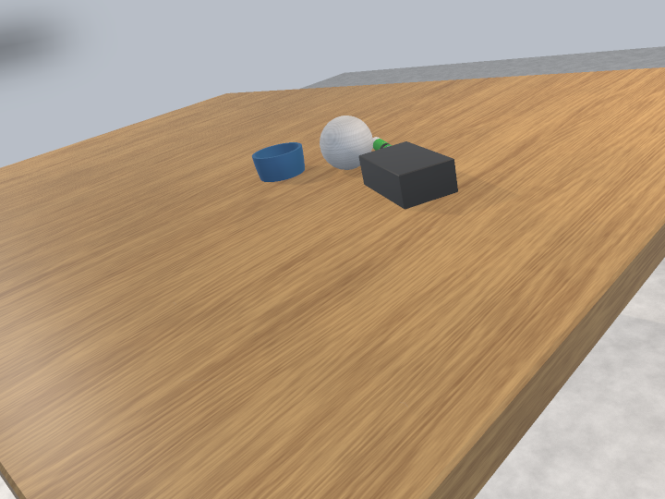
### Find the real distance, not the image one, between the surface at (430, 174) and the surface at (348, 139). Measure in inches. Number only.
5.2

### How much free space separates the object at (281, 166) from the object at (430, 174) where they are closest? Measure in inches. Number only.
4.1

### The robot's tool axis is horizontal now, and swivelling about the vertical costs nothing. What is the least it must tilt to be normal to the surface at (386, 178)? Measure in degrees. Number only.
0

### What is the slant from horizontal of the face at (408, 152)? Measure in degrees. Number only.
0

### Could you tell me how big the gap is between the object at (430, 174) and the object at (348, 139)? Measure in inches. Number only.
1.5

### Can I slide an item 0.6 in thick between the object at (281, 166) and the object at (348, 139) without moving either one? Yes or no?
Yes.

